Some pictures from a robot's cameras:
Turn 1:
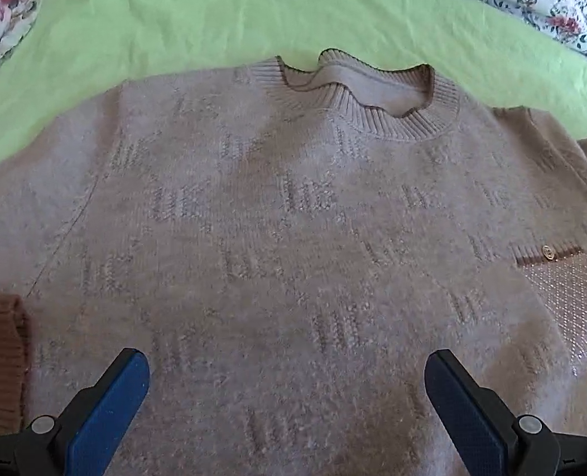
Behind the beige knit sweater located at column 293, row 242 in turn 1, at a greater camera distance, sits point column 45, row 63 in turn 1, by 8.2 centimeters.
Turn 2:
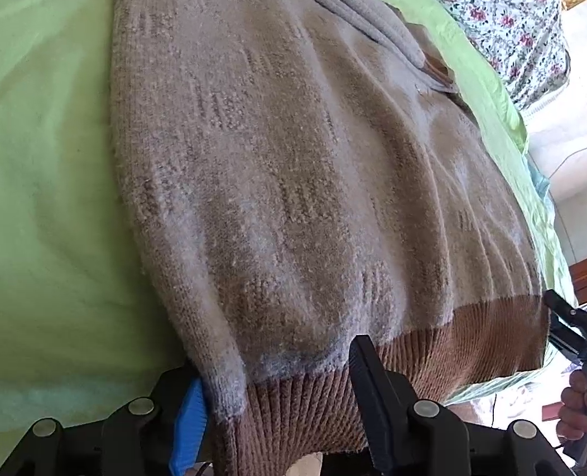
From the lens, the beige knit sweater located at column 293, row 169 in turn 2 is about 13.3 centimeters away.
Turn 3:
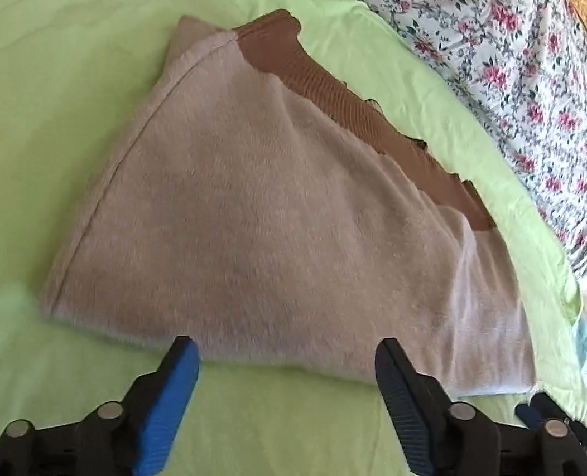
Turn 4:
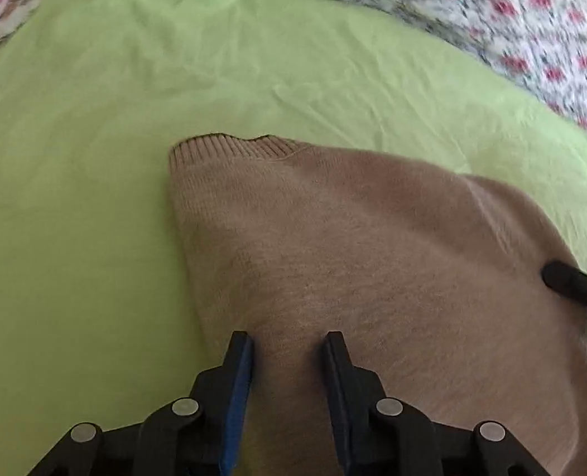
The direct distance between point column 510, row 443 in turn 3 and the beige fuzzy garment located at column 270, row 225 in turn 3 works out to 14.5 centimeters.
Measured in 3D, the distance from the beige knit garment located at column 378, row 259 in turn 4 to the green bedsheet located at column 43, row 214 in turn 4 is 19.2 centimeters.
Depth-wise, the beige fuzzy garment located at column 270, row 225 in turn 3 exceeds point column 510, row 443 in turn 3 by 11.4 centimeters.
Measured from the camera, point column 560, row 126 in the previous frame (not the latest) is 48.0 centimeters away.
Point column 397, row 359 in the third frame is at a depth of 9.7 centimeters.
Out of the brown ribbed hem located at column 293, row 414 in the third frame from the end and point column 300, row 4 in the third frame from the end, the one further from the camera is point column 300, row 4 in the third frame from the end.
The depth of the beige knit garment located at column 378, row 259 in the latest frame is 16.0 centimeters.
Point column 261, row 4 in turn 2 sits 17.4 centimeters from the camera.
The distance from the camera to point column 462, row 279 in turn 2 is 23.0 centimeters.
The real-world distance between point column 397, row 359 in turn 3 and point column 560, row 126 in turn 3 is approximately 65.8 centimeters.
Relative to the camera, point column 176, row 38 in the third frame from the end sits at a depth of 11.8 centimeters.
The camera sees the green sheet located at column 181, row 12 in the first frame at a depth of 27.0 centimeters.
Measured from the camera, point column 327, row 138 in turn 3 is 24.1 centimeters away.
